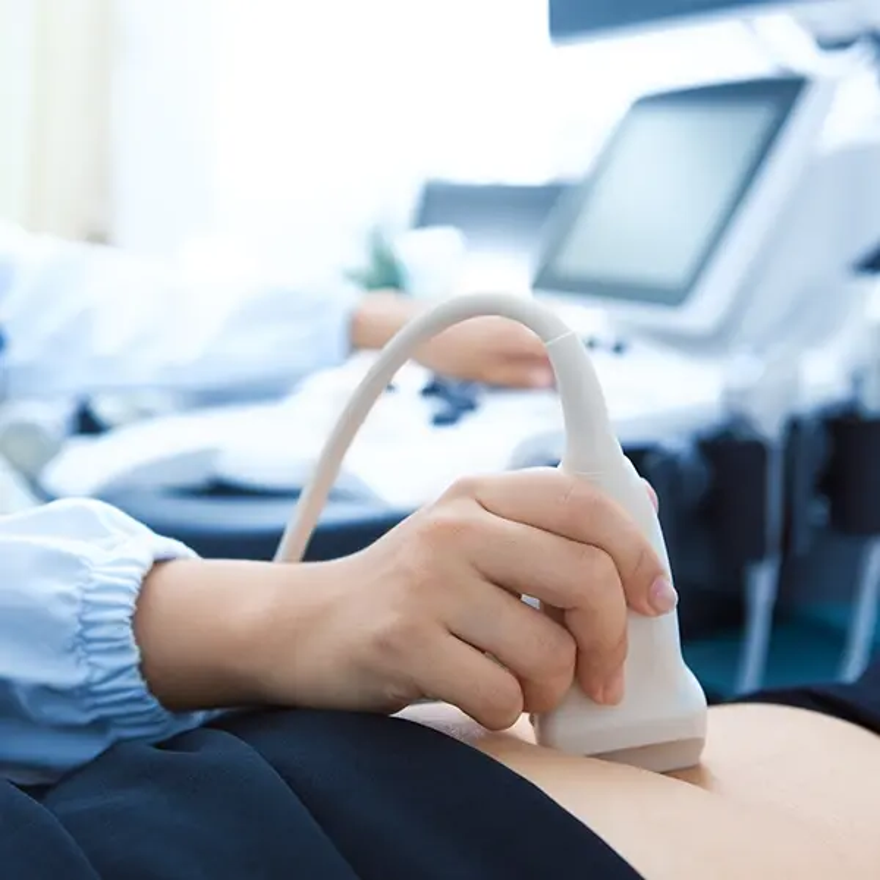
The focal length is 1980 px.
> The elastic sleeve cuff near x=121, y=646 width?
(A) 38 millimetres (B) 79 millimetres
(B)
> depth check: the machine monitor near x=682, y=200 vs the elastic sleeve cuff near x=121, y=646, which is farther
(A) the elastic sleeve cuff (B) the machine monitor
(B)
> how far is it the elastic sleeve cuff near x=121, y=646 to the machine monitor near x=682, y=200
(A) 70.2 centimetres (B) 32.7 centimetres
(A)
